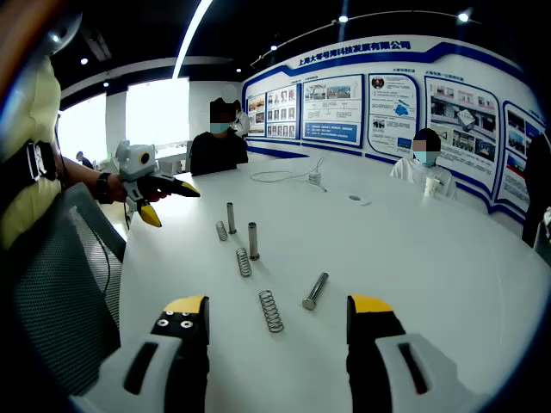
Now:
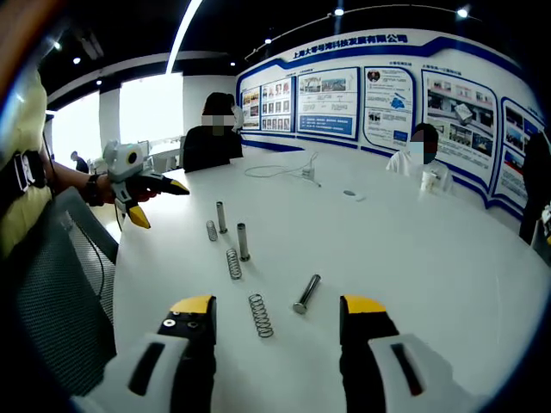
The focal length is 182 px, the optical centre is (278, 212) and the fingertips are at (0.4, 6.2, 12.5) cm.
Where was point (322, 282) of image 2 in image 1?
[329, 280]
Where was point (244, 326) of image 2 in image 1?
[254, 321]
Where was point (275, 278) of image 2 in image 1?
[284, 276]
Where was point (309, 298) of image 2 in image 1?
[318, 294]
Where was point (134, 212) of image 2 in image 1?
[146, 211]
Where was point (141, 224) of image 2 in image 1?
[152, 222]
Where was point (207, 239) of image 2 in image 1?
[217, 239]
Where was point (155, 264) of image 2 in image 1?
[162, 263]
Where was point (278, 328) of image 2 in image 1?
[288, 323]
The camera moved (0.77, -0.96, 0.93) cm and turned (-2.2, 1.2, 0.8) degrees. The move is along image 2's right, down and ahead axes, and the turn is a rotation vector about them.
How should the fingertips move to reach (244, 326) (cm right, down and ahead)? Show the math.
Match in image 1: (254, 321)
Lens distortion: too large to triangulate
Depth by eye ≈ 16.3 cm
Right of the camera ≈ -3.6 cm
Down from the camera ≈ 12.1 cm
Offset = (right, down, depth) − fingertips = (-3.6, 12.1, 16.3) − (0.4, 6.2, 12.5) = (-4.0, 5.9, 3.8) cm
Would closing now pinch that exact spot? no
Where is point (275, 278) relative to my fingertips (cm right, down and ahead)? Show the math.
Match in image 1: (284, 276)
Lens distortion: small
With the camera's turn undone = (284, 276) rotated by (2.2, -1.2, -0.8) degrees = (281, 268)
Parallax in y = 268 − 278 = -10 px
Pixels from centre = 268 − 212 = 56 px
Depth = (focal length × move down − pixels from centre × move ahead) ÷ parallax = (182 × (-0.96) − 56 × 0.93) ÷ (-10) = (-174.72 − 52.08) ÷ (-10) = -226.8 ÷ (-10) = 22.7 cm
Right of the camera ≈ -0.4 cm
Down from the camera ≈ 8.6 cm
Offset = (right, down, depth) − fingertips = (-0.4, 8.6, 22.7) − (0.4, 6.2, 12.5) = (-0.8, 2.4, 10.2) cm
Would closing now pinch that exact spot? no
